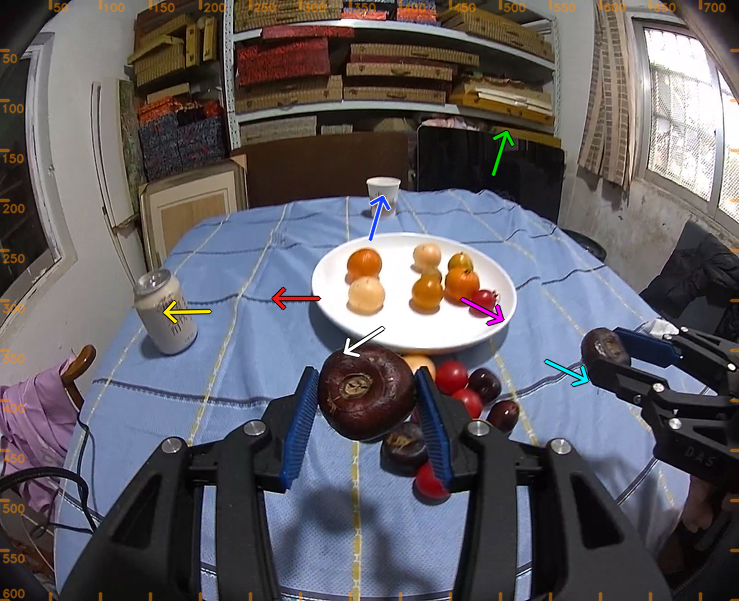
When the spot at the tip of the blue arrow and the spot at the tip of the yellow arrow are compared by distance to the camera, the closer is the spot at the tip of the yellow arrow.
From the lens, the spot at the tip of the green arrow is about 124 centimeters away.
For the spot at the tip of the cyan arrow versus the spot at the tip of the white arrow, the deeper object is the spot at the tip of the cyan arrow.
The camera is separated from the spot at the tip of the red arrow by 37 centimeters.
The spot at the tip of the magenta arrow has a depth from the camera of 29 centimeters.
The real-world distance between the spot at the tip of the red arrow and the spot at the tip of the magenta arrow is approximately 29 centimeters.
